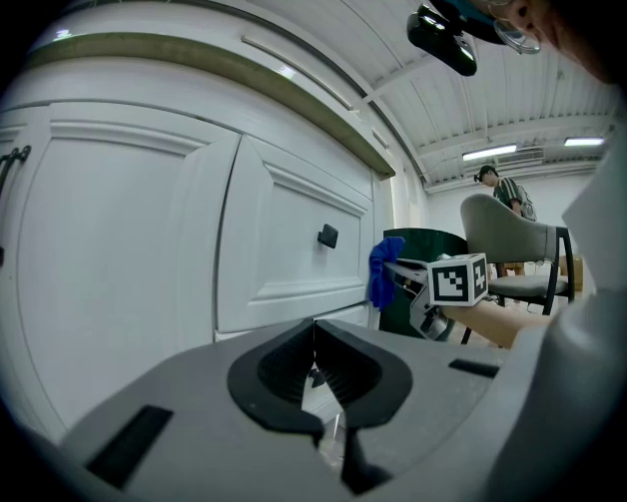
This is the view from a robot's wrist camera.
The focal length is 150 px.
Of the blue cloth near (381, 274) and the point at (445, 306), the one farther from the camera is the blue cloth near (381, 274).
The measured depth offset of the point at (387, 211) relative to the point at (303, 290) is 166 cm.
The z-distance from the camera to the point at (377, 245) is 31 cm.
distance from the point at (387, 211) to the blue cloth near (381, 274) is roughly 187 cm
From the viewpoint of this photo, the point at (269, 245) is 17 cm away.
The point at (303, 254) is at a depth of 20 cm.
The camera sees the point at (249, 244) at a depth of 15 cm.
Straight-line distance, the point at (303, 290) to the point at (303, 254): 5 cm.
